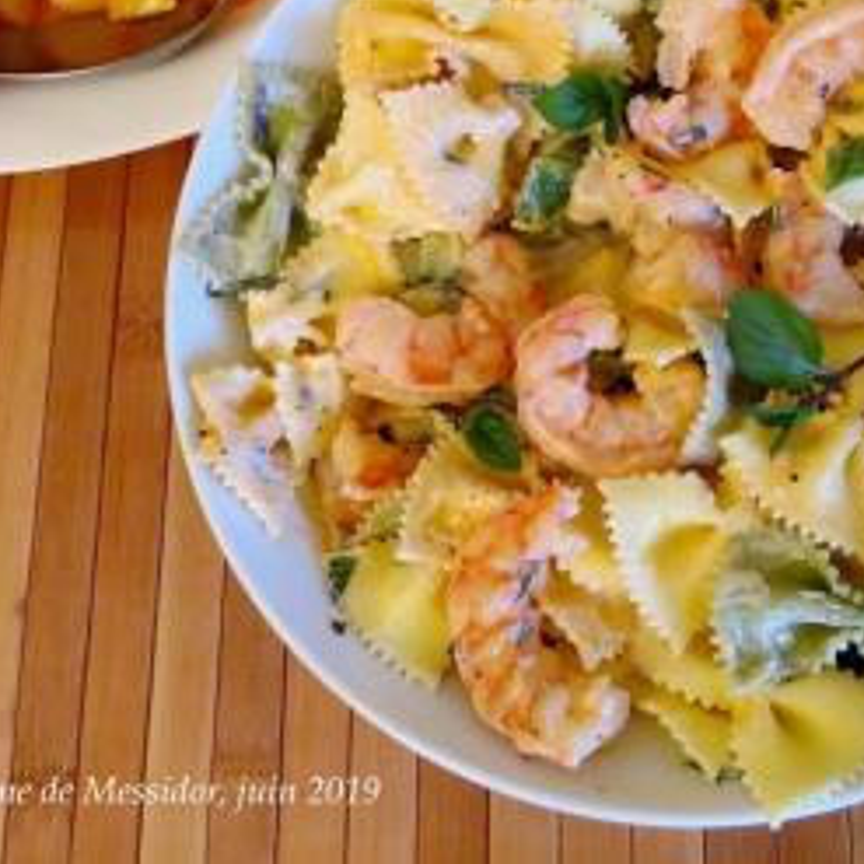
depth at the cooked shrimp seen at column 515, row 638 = 22.8 inches.
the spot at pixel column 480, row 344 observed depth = 23.8 inches.
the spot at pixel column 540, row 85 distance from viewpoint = 24.8 inches.
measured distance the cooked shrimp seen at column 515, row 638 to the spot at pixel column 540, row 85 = 5.4 inches.
